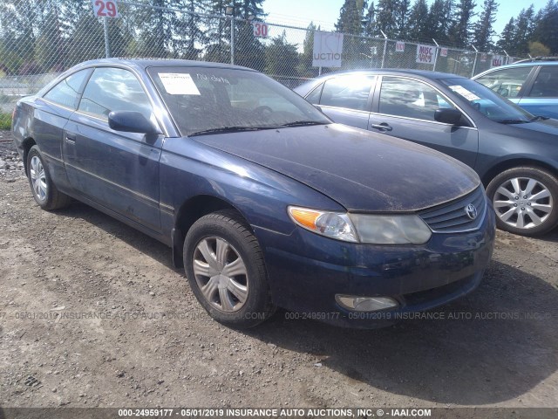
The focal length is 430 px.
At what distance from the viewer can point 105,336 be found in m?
2.56

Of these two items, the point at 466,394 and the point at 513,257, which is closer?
the point at 466,394

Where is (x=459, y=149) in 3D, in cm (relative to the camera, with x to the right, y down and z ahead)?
(183, -60, 439)

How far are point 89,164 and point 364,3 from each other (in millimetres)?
71079

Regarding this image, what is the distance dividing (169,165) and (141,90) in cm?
78

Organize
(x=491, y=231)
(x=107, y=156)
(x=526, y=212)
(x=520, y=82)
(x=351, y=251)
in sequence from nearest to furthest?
(x=351, y=251) < (x=491, y=231) < (x=107, y=156) < (x=526, y=212) < (x=520, y=82)

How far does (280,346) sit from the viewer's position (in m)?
2.53

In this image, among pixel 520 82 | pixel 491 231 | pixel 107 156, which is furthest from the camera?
pixel 520 82

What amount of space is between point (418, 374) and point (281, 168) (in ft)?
4.37

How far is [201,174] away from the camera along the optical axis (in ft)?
8.58

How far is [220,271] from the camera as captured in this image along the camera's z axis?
2.61 metres

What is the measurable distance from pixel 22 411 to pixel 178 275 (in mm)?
1426

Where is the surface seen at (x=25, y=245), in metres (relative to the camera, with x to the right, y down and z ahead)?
(-2.17, 0.31, 3.72)

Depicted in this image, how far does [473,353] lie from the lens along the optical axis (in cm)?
250

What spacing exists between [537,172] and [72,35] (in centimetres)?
818

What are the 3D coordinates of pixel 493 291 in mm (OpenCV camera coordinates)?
(1579, 605, 3186)

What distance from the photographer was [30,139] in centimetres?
445

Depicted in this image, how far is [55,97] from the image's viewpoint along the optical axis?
4.20 meters

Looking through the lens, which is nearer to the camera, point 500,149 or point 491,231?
point 491,231

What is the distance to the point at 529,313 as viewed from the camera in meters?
2.92

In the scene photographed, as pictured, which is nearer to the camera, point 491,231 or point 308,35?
point 491,231

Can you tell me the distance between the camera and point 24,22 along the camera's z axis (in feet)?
25.8

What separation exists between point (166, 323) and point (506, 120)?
12.7 ft
